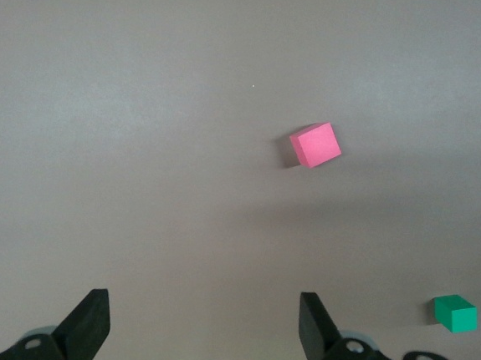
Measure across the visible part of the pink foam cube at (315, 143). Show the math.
True span: about 6.6 cm
Endpoints: (308, 127), (323, 162)
Span in the image = sqrt((323 - 308)^2 + (162 - 127)^2) = 38 px
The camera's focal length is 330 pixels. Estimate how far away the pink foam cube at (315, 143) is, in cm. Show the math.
Depth = focal length * true span / span in the image = 330 * 6.6 / 38 = 57.3 cm
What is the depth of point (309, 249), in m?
0.644
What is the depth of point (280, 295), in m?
0.660
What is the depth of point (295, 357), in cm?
68.6
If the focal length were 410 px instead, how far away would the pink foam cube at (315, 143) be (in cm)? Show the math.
Depth = focal length * true span / span in the image = 410 * 6.6 / 38 = 71.2 cm
